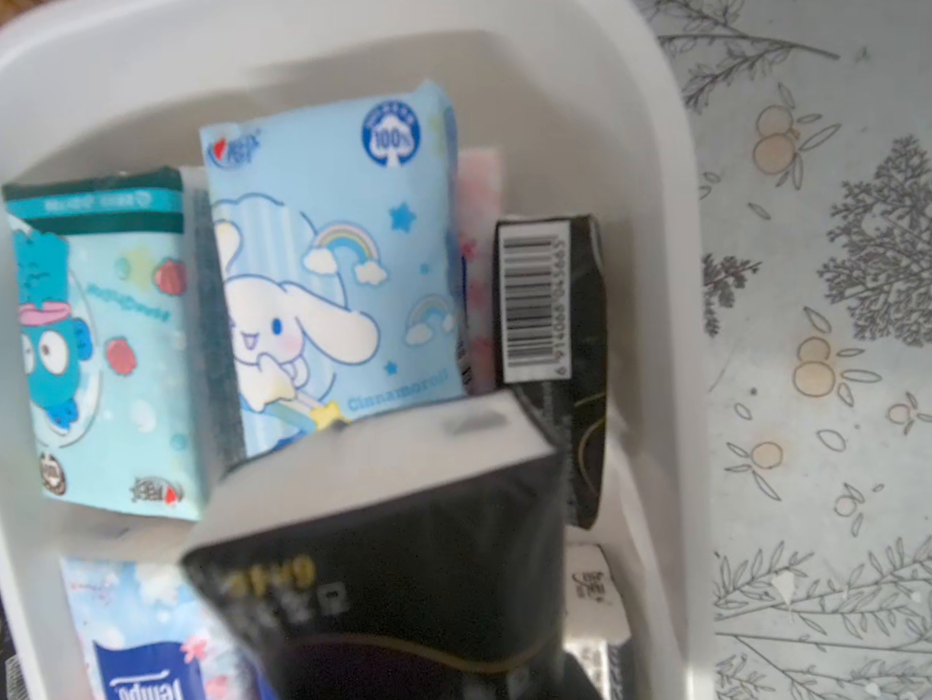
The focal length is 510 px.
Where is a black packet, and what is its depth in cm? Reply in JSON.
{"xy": [548, 303], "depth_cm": 10.7}
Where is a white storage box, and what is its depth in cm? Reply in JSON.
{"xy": [310, 17], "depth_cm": 9.4}
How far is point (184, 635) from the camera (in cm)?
12.2
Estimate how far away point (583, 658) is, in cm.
12.0
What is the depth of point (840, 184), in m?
0.138
